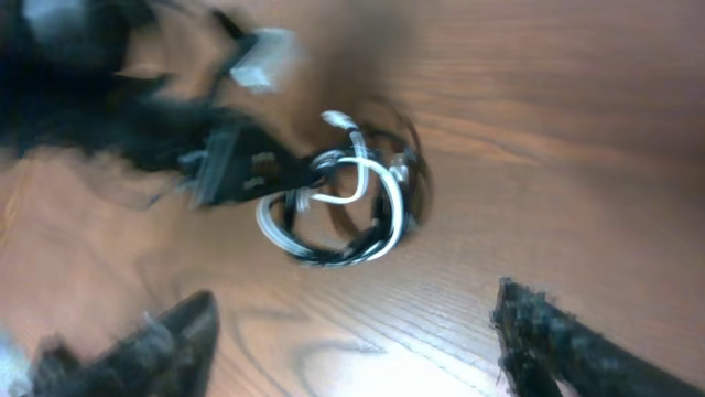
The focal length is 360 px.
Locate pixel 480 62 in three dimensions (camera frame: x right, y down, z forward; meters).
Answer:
(0.118, -0.120, 0.318)

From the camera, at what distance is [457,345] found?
0.28 meters

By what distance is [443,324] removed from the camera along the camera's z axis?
0.28 meters

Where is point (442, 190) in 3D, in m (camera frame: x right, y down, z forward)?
(0.080, -0.006, 0.310)

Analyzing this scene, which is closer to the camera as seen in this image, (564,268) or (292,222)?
(564,268)

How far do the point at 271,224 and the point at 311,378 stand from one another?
153 millimetres

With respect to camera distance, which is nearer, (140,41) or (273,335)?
(140,41)

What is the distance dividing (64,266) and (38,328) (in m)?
0.11

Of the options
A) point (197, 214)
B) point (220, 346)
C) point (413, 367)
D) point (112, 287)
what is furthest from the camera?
point (112, 287)

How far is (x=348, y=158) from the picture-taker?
333 millimetres

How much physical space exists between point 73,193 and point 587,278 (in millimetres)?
784

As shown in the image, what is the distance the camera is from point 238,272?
0.41m

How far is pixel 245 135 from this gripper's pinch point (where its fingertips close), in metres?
0.18

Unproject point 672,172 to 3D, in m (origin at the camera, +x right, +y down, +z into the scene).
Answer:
(0.214, -0.016, 0.235)

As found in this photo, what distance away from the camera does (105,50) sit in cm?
19.5

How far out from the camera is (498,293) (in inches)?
10.61

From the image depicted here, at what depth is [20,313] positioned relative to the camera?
64.9 cm

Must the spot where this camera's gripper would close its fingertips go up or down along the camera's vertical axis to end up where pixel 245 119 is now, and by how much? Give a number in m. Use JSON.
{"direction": "up", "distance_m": 0.091}

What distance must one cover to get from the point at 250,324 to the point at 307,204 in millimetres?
142

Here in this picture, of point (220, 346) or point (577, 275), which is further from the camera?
point (220, 346)

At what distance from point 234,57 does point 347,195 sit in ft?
0.53

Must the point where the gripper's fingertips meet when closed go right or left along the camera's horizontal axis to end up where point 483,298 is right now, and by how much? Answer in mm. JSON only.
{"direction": "right", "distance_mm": 103}

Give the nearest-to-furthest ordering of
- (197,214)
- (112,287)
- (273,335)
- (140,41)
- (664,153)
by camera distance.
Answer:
(140,41), (664,153), (273,335), (197,214), (112,287)

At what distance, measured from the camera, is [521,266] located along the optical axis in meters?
0.27

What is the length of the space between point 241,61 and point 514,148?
22.1 cm

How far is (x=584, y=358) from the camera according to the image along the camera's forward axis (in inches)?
2.41

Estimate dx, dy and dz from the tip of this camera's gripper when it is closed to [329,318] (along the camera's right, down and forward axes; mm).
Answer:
(-18, 79, 241)
